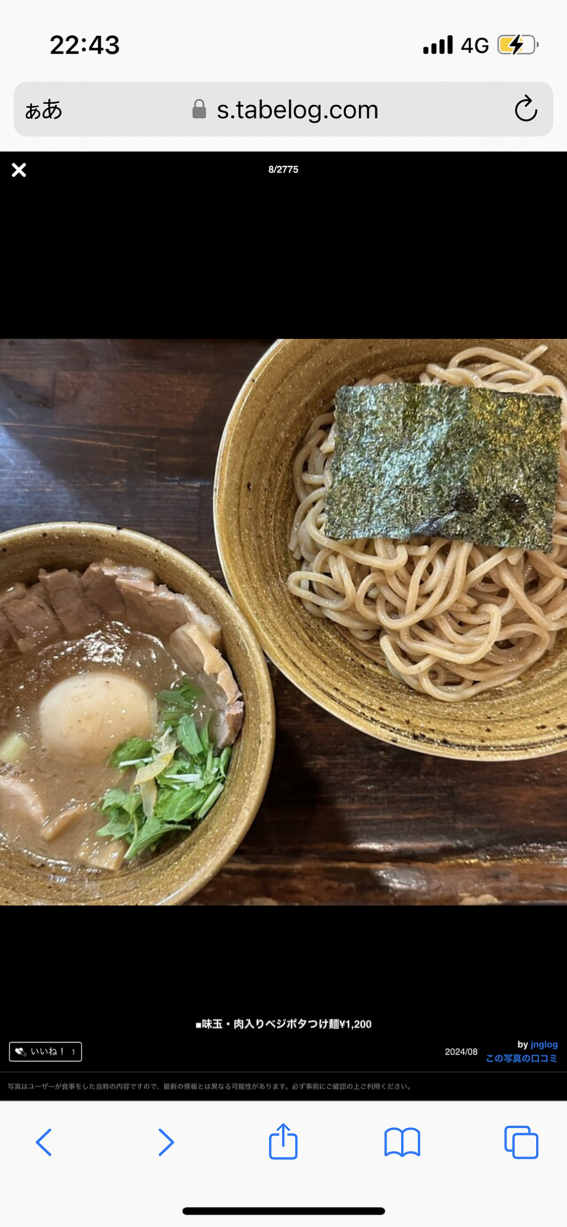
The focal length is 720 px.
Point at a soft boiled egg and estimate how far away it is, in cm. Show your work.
Position in the image: (93, 716)
Endpoints: (42, 729), (151, 701)
Apparent span = sqrt((151 - 42)^2 + (729 - 701)^2) = 113 px
Actual span ≈ 5.1 cm
Depth = focal length * actual span / apparent span = 720 * 5.1 / 113 = 32.5 cm
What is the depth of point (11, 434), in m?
0.381
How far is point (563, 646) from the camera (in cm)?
34.6
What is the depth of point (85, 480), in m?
0.376
